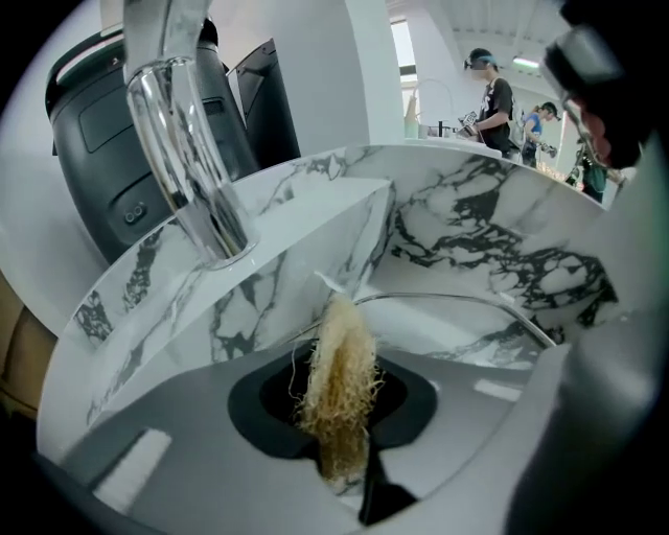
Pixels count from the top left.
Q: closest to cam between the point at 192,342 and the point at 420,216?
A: the point at 192,342
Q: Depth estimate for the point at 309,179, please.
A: ~0.177 m
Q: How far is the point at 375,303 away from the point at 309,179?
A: ~0.179 m
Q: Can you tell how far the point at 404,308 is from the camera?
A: ~0.185 m
